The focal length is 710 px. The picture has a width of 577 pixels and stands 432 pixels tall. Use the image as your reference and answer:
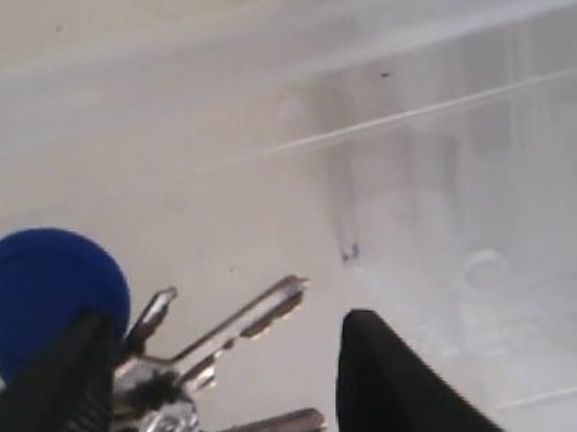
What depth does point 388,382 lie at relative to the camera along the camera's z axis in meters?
0.094

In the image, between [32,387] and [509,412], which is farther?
[509,412]

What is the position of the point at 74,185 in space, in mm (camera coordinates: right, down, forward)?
(-78, -11, 254)

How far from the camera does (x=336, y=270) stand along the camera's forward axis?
30.6 cm

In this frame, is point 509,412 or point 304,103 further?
point 509,412

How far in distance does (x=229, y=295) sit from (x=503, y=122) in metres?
0.140

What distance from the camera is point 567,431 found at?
384 mm

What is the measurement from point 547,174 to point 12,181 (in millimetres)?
230

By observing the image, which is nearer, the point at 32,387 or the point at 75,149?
the point at 32,387

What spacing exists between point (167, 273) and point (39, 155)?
0.068 meters

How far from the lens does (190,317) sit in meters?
0.288

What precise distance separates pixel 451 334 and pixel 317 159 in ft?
0.368

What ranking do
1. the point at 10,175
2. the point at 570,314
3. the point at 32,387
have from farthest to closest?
the point at 570,314, the point at 10,175, the point at 32,387

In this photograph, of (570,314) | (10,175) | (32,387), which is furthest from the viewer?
(570,314)

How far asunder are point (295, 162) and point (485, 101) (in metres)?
0.088

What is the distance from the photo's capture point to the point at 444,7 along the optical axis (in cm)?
28.7

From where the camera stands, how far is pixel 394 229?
1.017 ft

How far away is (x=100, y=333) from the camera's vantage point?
104mm

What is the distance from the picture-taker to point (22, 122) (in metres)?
0.240

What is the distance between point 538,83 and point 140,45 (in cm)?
17.4

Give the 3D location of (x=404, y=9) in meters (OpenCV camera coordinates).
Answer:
(0.045, -0.081, 0.280)

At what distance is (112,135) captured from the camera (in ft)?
0.830

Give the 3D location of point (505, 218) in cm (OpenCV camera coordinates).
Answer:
(9.7, 0.1, 33.0)
